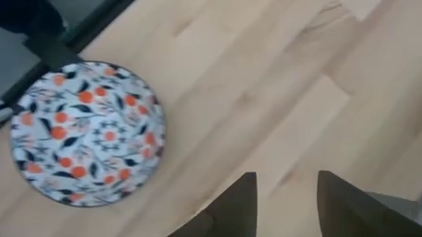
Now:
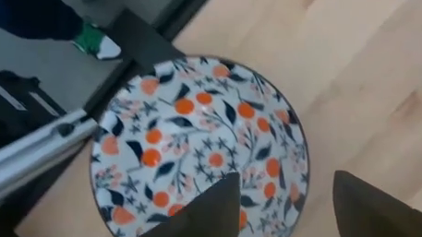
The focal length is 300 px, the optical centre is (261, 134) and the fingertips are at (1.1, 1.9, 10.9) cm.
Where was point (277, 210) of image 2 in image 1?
[149, 162]
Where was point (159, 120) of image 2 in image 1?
[65, 105]
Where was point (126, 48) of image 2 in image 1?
[39, 55]
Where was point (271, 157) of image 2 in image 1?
[148, 132]
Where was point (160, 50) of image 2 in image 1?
[66, 58]
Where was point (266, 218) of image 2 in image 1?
[142, 168]
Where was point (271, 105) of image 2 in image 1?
[144, 94]
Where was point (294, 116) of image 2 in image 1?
[156, 100]
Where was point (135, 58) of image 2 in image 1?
[47, 63]
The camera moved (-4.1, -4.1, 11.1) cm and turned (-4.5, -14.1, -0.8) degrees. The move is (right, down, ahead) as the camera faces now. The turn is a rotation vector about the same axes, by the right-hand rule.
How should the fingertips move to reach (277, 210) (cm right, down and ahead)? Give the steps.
Same point in image 1: (149, 162)
Lens distortion: small
Corrected for the turn = (149, 162) rotated by (4.5, 14.1, 0.8) degrees = (228, 136)
Shift in y = 136 - 210 = -74 px
Pixels from centre = 136 - 134 = 2 px
Depth = (focal length * move down - pixels from centre * move ahead) / shift = (300 * (-4.1) - 2 * 11.1) / (-74) = (-1230 - 22.2) / (-74) = -1252.2 / (-74) = 16.9 cm
Right of the camera = (x - centre x) * depth / focal length = (277 - 261) * 16.9 / 300 = 0.9 cm
Down from the camera = (y - centre y) * depth / focal length = (210 - 134) * 16.9 / 300 = 4.3 cm
From the fingertips = (right, down, depth) - fingertips = (0.9, 4.3, 16.9) - (1.1, 1.9, 10.9) = (-0.2, 2.4, 6.0) cm
Would closing now pinch that exact spot? no
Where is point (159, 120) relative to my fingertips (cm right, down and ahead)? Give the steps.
Same point in image 1: (65, 105)
Lens distortion: small
Corrected for the turn = (65, 105) rotated by (4.5, 14.1, 0.8) degrees = (157, 84)
Shift in y = 84 - 120 = -36 px
Pixels from centre = 84 - 134 = -50 px
Depth = (focal length * move down - pixels from centre * move ahead) / shift = (300 * (-4.1) - (-50) * 11.1) / (-36) = (-1230 - (-555)) / (-36) = -675 / (-36) = 18.8 cm
Right of the camera = (x - centre x) * depth / focal length = (159 - 261) * 18.8 / 300 = -6.4 cm
Down from the camera = (y - centre y) * depth / focal length = (120 - 134) * 18.8 / 300 = -0.9 cm
From the fingertips = (right, down, depth) - fingertips = (-6.4, -0.9, 18.8) - (1.1, 1.9, 10.9) = (-7.5, -2.8, 7.9) cm
Would closing now pinch that exact spot? no
